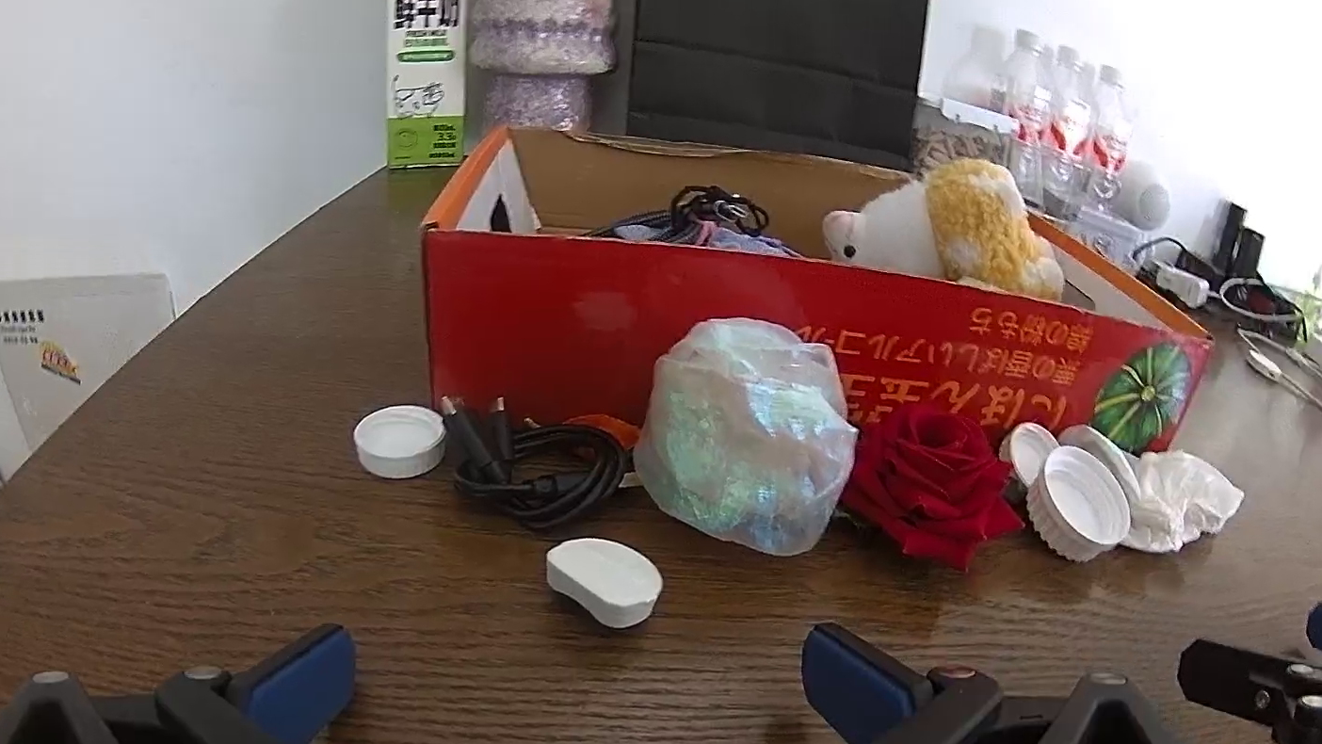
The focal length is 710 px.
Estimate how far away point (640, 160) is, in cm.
39.6
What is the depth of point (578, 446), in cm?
22.7
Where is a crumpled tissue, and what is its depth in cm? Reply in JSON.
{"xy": [1184, 499], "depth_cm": 20.1}
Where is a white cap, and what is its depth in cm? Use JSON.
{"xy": [399, 440], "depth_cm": 22.0}
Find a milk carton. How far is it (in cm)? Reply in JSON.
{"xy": [425, 53], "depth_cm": 54.7}
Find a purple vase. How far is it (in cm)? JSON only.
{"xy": [544, 16], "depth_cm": 50.1}
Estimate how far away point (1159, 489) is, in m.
0.208
